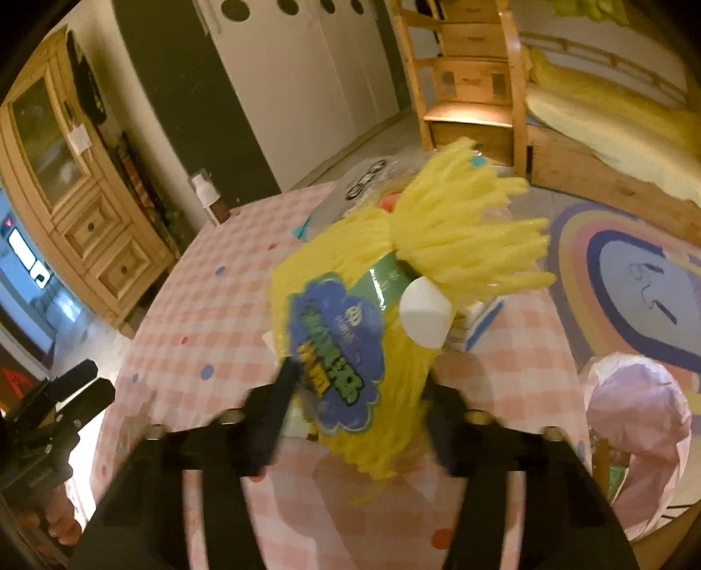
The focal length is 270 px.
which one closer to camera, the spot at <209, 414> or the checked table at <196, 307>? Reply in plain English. Weighing the spot at <209, 414> against the checked table at <196, 307> for camera distance, the nearer is the spot at <209, 414>.
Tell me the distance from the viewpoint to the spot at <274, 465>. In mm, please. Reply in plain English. The spot at <274, 465> sits 136 millimeters from the camera.
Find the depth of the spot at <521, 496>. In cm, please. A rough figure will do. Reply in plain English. From the viewpoint of this photo, the spot at <521, 496> is 9 centimeters away.
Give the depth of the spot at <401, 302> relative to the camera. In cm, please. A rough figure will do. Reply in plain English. Measured from the camera, the spot at <401, 302> is 8 centimeters away.
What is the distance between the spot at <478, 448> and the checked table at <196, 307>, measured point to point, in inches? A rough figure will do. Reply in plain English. Straight-line distance, the spot at <478, 448> to the checked table at <196, 307>: 11 inches.
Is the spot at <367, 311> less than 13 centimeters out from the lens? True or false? True
